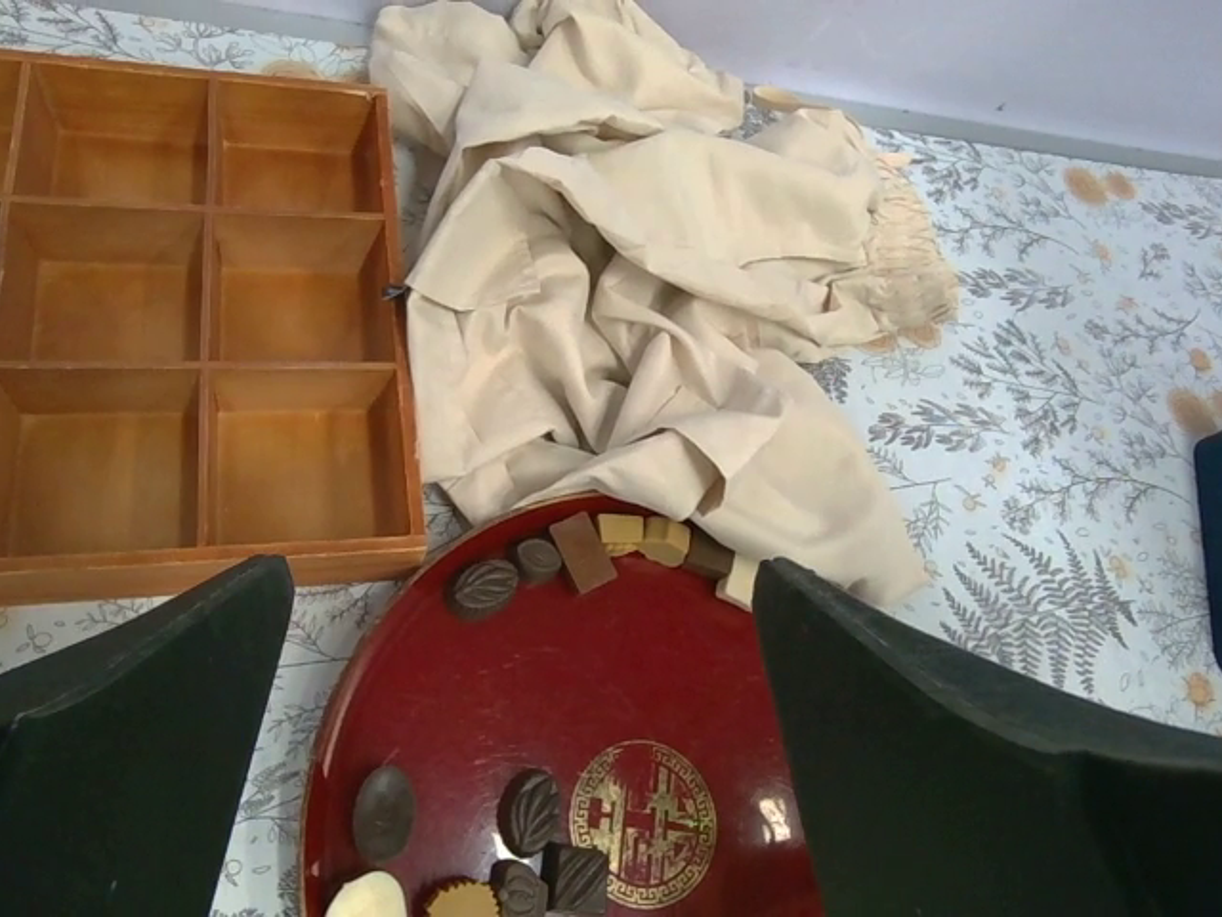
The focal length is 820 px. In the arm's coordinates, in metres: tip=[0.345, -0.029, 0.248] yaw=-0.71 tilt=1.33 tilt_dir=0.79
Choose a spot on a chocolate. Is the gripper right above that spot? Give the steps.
Chocolate: pixel (386, 803)
Spot straight below the gripper: (393, 740)
Gap right in the image ≈ -0.002 m
Gap up in the image ≈ -0.027 m
Image right, in the arm's axes = (cos(yaw), sin(yaw)) = (cos(-0.71), sin(-0.71)) = (0.758, -0.652)
Image up, in the arm's axes = (-sin(yaw), cos(yaw)) = (0.652, 0.758)
Move = gap right * image right + gap up * image up = -0.002 * (0.758, -0.652) + (-0.027) * (0.652, 0.758) = (-0.019, -0.019) m
New position = tip + move = (0.345, -0.029) + (-0.019, -0.019) = (0.326, -0.048) m
Length of the move = sqrt((-0.019)^2 + (-0.019)^2) = 0.027 m
Lined up (within 0.02 m)? 0.027 >= 0.02, so no
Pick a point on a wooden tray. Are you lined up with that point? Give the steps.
Wooden tray: pixel (100, 507)
Spot straight below the gripper: (393, 740)
Gap right in the image ≈ -0.136 m
Gap up in the image ≈ 0.093 m
Image right, in the arm's axes = (cos(yaw), sin(yaw)) = (cos(-0.71), sin(-0.71)) = (0.758, -0.652)
Image up, in the arm's axes = (-sin(yaw), cos(yaw)) = (0.652, 0.758)
Move = gap right * image right + gap up * image up = -0.136 * (0.758, -0.652) + 0.093 * (0.652, 0.758) = (-0.042, 0.159) m
New position = tip + move = (0.345, -0.029) + (-0.042, 0.159) = (0.303, 0.130) m
Length of the move = sqrt((-0.042)^2 + 0.159^2) = 0.164 m
Lined up (within 0.02 m)? 0.164 >= 0.02, so no
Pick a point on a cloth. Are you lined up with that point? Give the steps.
Cloth: pixel (657, 258)
Spot straight below the gripper: (393, 740)
Gap right in the image ≈ 0.109 m
Gap up in the image ≈ 0.227 m
Image right, in the arm's axes = (cos(yaw), sin(yaw)) = (cos(-0.71), sin(-0.71)) = (0.758, -0.652)
Image up, in the arm's axes = (-sin(yaw), cos(yaw)) = (0.652, 0.758)
Move = gap right * image right + gap up * image up = 0.109 * (0.758, -0.652) + 0.227 * (0.652, 0.758) = (0.231, 0.101) m
New position = tip + move = (0.345, -0.029) + (0.231, 0.101) = (0.576, 0.072) m
Length of the move = sqrt(0.231^2 + 0.101^2) = 0.252 m
Lined up (within 0.02 m)? 0.252 >= 0.02, so no
